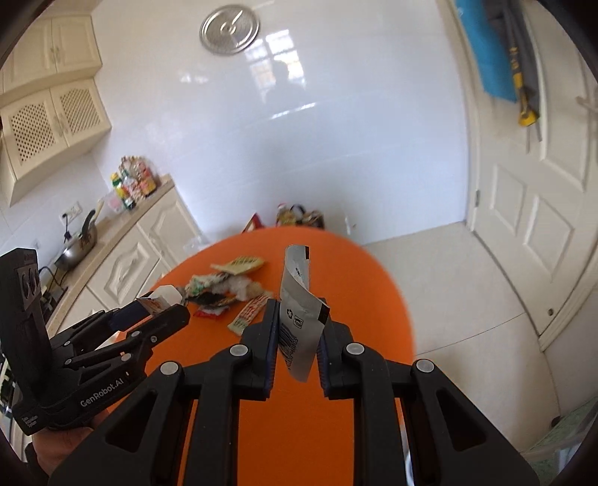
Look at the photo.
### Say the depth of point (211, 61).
Measured from the camera, point (211, 61) is 81 cm away.

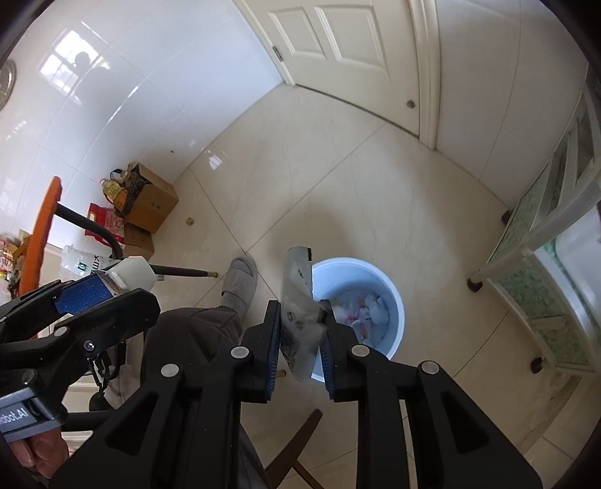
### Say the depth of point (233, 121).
Measured from the camera, point (233, 121) is 122 cm away.

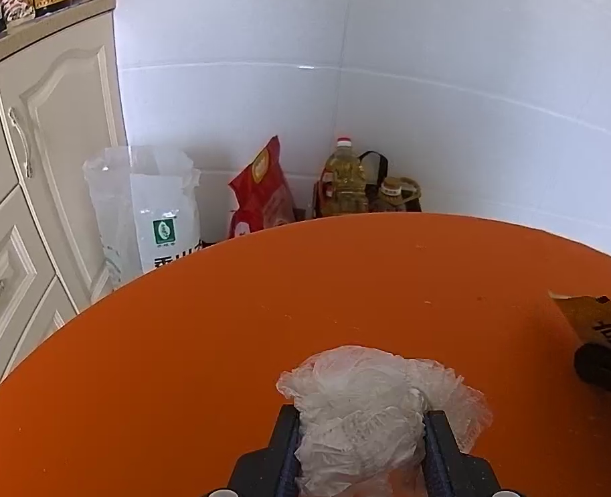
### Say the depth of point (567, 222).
Measured from the camera, point (567, 222) is 101 cm away.

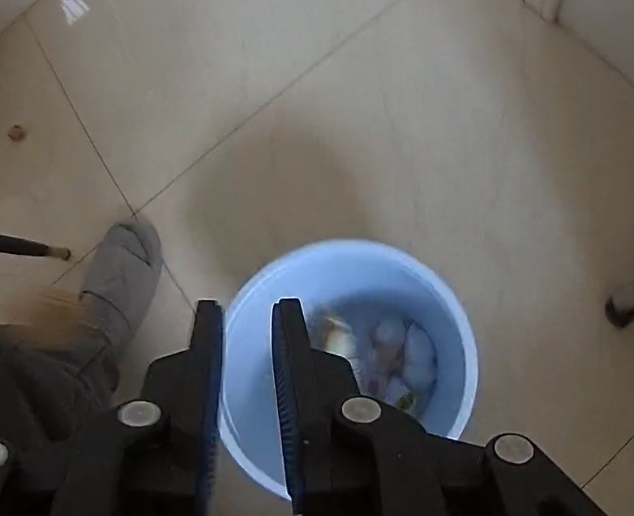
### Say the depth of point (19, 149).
Measured from the camera, point (19, 149) is 93 cm away.

